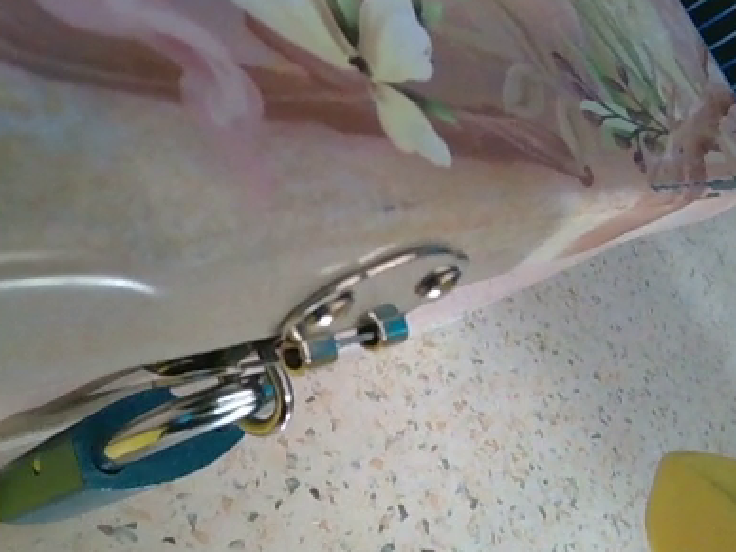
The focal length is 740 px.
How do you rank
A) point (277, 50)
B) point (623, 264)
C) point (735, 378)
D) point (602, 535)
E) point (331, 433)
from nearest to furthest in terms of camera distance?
point (277, 50) → point (331, 433) → point (602, 535) → point (623, 264) → point (735, 378)

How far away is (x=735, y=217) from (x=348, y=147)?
1.346ft

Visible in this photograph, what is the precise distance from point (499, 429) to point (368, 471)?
50 millimetres

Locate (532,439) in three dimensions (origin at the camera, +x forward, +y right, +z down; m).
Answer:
(0.207, 0.044, 0.044)

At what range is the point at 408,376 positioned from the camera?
0.183m

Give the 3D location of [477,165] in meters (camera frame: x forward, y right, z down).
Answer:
(0.073, 0.011, -0.011)

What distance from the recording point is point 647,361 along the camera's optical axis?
0.899 ft

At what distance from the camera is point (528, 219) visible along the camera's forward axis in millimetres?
80

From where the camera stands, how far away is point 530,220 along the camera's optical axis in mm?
81

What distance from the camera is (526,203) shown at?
3.06 inches

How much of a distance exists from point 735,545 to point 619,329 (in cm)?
19.4

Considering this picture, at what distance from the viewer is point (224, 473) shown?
0.137 m

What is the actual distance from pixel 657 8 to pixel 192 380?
11.1cm

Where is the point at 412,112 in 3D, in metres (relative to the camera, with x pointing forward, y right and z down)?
(0.069, 0.004, -0.015)

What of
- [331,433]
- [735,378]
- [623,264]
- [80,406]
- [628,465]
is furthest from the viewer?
[735,378]

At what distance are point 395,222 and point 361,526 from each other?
10.7cm

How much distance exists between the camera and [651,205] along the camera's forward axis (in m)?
0.102

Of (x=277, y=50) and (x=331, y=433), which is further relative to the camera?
(x=331, y=433)

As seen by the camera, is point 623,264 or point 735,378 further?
point 735,378

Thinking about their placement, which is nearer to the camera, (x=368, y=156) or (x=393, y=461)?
(x=368, y=156)

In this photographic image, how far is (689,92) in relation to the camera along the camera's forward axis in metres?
0.130

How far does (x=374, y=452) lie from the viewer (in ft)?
0.542
